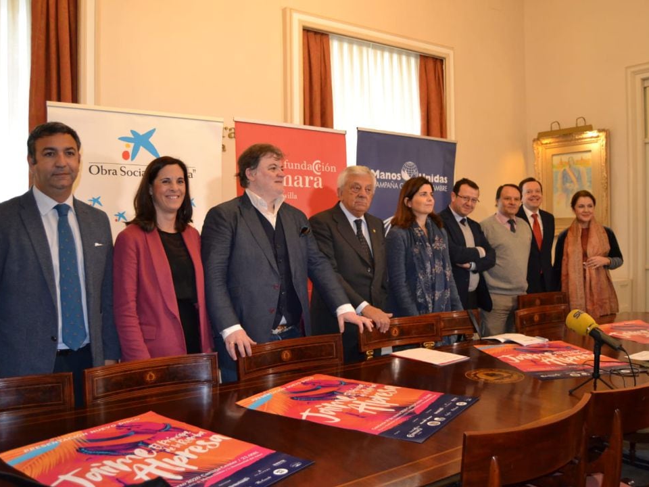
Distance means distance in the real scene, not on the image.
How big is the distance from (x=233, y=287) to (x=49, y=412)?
1.05m

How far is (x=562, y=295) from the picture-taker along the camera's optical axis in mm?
3583

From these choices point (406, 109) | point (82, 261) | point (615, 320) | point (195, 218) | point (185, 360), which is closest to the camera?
point (185, 360)

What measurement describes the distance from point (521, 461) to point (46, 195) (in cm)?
201

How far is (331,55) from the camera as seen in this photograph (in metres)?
5.39

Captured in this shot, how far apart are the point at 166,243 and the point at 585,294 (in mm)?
3313

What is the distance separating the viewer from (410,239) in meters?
3.49

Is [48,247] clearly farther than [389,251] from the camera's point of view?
No

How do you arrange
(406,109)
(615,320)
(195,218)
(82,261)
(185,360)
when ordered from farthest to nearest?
1. (406,109)
2. (195,218)
3. (615,320)
4. (82,261)
5. (185,360)

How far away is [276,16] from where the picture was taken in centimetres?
492

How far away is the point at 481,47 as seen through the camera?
654 cm

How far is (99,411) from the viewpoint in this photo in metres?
1.65

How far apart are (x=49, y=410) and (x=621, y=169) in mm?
6088

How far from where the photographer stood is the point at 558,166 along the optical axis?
659 cm

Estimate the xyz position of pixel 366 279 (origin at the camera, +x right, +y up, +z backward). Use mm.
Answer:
(246, -210, -3316)

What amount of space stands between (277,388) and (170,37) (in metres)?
3.40

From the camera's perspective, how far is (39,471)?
120 cm

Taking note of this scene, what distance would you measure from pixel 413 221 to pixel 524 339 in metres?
1.14

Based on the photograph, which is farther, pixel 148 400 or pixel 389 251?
pixel 389 251

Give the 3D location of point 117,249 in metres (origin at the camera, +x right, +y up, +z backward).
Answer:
(-0.89, -0.02, -2.46)

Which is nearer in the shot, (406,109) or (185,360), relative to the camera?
(185,360)

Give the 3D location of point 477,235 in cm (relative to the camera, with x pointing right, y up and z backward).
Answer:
(114, 6, -423)

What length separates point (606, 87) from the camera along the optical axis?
620 centimetres
